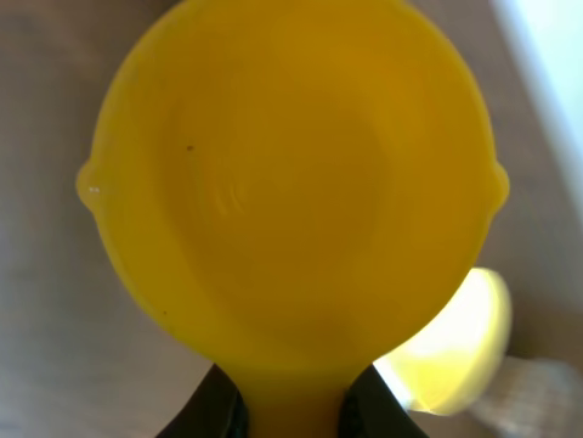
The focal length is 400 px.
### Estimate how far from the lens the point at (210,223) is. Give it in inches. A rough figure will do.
3 in

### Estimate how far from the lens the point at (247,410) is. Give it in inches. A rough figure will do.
3 in

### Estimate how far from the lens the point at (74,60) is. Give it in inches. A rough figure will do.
8 in

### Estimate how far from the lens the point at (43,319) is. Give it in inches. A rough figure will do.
9 in

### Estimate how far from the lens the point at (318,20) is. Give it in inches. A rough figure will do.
3 in

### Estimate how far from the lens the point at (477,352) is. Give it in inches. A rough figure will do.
13 in

